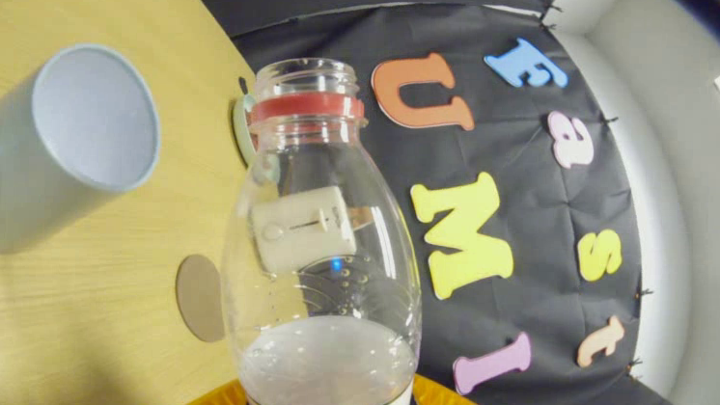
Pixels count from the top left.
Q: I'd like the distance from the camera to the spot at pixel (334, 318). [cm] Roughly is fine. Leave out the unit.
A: 8
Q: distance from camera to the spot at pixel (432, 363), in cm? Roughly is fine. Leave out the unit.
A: 77
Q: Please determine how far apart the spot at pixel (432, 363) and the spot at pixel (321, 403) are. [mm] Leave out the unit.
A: 851
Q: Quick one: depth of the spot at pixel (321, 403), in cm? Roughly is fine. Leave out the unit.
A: 7
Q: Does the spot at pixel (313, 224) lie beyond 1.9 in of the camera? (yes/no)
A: Yes
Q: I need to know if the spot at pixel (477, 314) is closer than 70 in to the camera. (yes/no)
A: Yes
